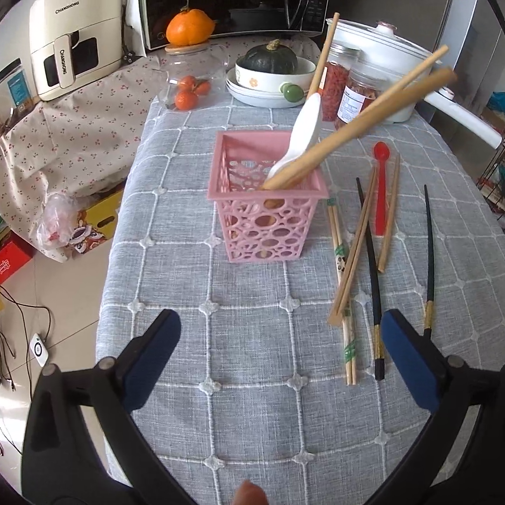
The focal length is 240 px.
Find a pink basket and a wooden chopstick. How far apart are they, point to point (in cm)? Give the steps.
Pink basket: pixel (256, 232), depth: about 19.0 cm
Wooden chopstick: pixel (386, 242), depth: about 24.5 cm
Difference across the image: about 13.6 cm
Depth difference = 24.5 - 19.0 = 5.5 cm
Straight-line distance = sqrt(difference across the image^2 + depth difference^2) = sqrt(13.6^2 + 5.5^2) = 14.7 cm
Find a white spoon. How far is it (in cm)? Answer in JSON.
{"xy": [306, 130], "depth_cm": 15.2}
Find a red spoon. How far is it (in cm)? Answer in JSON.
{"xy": [382, 151], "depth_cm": 33.2}
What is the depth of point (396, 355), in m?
0.09
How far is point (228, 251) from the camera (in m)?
0.20
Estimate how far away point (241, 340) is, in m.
0.19
